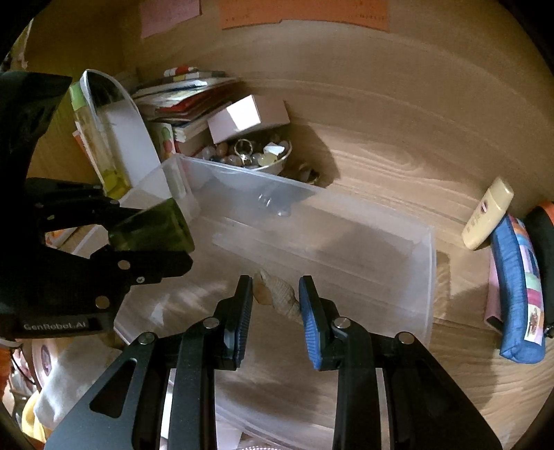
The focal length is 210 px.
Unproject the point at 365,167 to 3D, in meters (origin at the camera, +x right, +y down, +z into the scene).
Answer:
(0.119, -0.081, 0.251)

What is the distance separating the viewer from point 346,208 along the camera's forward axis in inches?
6.07

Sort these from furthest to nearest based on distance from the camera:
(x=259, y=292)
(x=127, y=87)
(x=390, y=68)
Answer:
1. (x=127, y=87)
2. (x=390, y=68)
3. (x=259, y=292)

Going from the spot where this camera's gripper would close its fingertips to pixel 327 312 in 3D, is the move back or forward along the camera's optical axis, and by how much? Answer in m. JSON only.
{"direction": "back", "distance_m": 0.044}

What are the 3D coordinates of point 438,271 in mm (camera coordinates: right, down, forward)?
(181, 45, 180)

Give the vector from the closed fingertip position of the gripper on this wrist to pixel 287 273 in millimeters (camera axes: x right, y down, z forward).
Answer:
(12, 4, 66)

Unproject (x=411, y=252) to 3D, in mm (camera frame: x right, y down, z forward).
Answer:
(114, 19, 149)

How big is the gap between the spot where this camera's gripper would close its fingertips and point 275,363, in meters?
0.07

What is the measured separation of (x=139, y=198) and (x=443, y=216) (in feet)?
1.21

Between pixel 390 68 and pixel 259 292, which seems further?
pixel 390 68

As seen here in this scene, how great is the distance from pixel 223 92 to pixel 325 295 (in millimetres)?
255

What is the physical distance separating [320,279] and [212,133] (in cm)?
20.1

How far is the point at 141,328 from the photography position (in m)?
0.16

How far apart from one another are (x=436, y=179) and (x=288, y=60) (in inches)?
9.08

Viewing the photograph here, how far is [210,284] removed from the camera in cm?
19.0

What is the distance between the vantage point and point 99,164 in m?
0.24

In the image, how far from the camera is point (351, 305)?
0.17m

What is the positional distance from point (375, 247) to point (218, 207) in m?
0.18

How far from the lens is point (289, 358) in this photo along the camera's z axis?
144mm

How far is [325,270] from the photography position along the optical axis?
195 millimetres

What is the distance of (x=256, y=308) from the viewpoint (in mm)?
173

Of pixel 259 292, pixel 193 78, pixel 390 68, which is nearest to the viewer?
pixel 259 292

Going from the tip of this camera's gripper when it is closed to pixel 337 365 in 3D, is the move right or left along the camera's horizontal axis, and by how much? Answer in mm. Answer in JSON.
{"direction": "right", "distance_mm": 22}

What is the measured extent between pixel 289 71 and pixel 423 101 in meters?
0.16

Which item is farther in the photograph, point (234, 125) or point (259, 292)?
point (234, 125)

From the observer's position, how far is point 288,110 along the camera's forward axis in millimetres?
242
